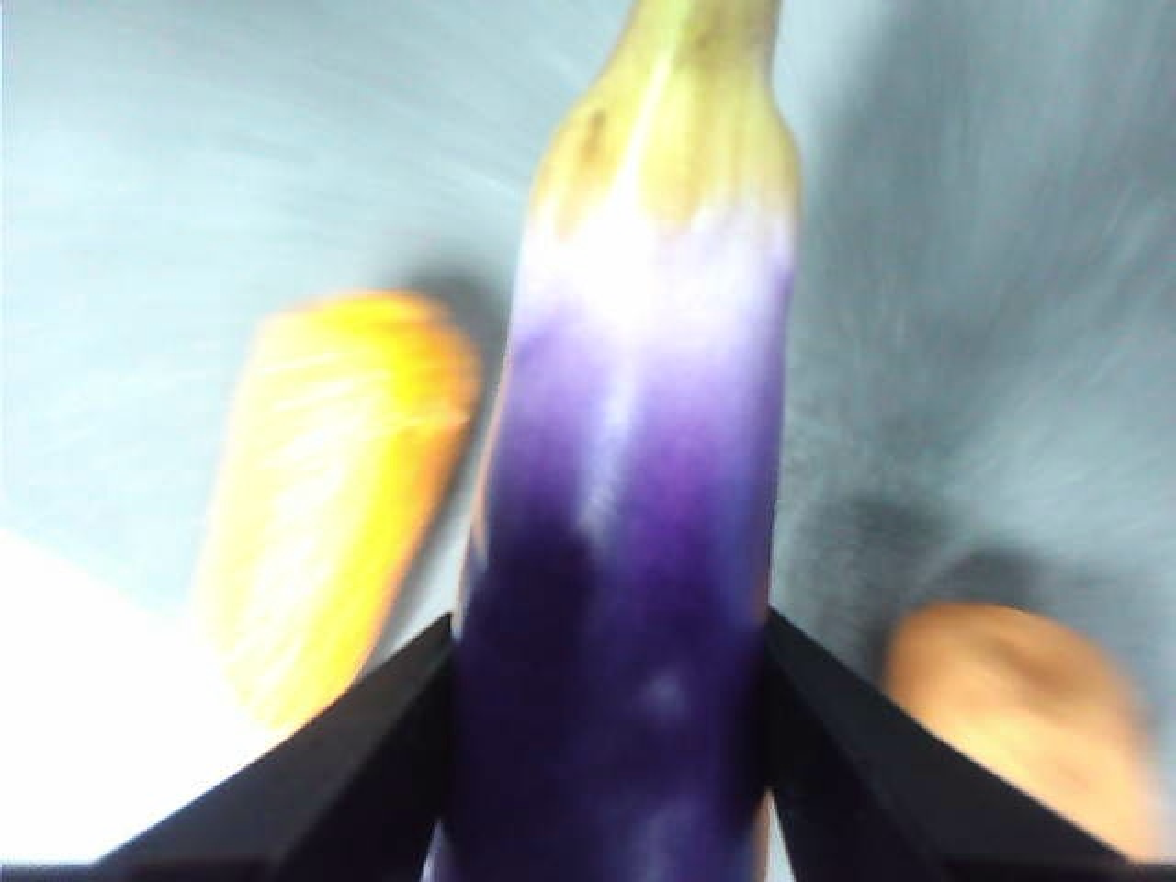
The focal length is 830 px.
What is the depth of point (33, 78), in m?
0.231
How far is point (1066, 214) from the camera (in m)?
0.183
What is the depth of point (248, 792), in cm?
7.6
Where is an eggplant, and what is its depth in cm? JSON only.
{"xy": [614, 583], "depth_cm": 9.7}
